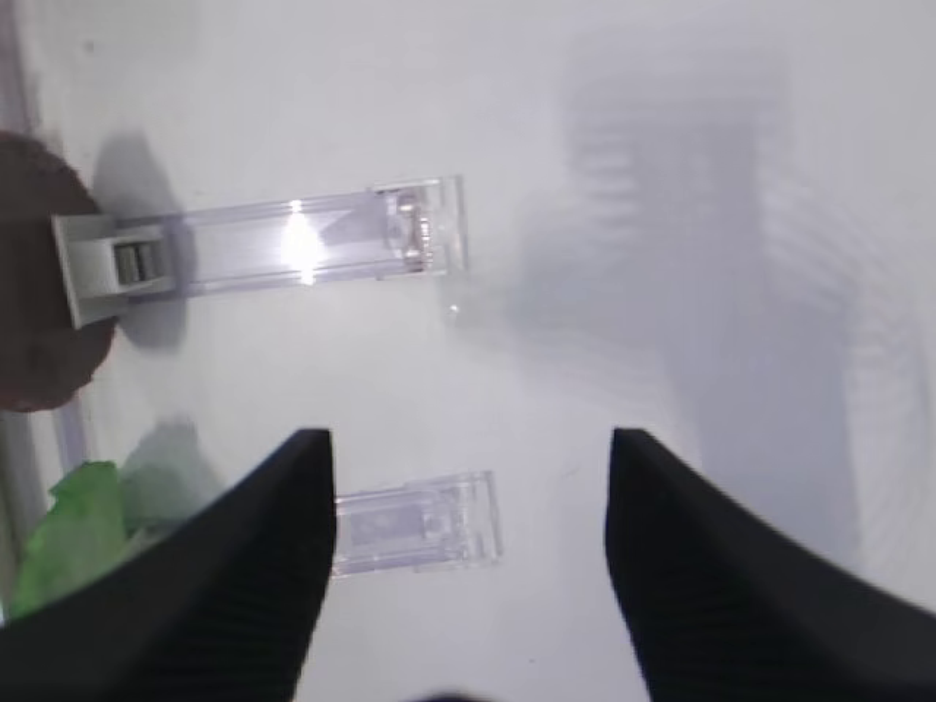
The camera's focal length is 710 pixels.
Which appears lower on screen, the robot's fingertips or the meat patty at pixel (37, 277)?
the robot's fingertips

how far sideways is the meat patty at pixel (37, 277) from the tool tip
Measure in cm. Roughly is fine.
14 cm to the left

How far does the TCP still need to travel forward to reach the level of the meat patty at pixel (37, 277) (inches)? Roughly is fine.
5 in

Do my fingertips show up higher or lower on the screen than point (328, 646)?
higher

